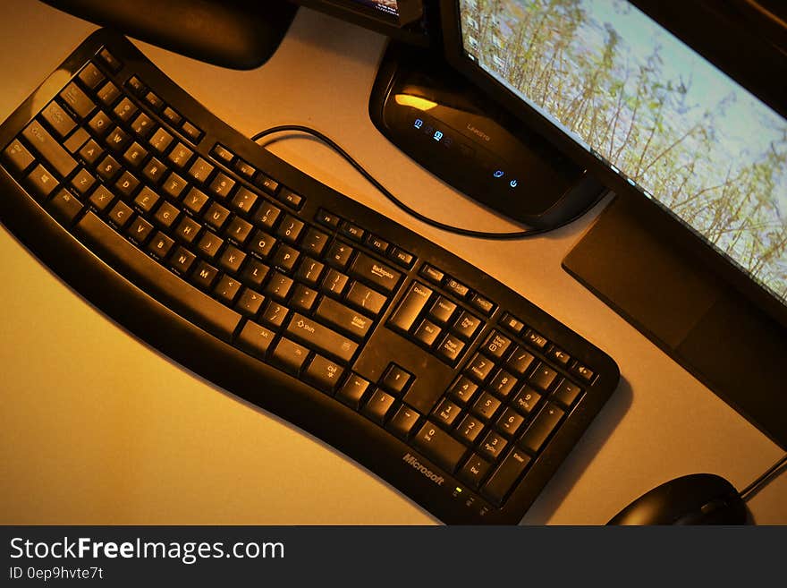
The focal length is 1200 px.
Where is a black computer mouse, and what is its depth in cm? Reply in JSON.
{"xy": [686, 504], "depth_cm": 77.3}
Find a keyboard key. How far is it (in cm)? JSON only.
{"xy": [157, 278], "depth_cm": 81.2}
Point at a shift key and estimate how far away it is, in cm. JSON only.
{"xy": [321, 337], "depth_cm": 80.1}
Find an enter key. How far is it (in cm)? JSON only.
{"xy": [343, 318], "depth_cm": 80.3}
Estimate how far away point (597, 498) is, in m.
0.802
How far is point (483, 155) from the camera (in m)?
0.846
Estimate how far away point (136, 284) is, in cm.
81.4
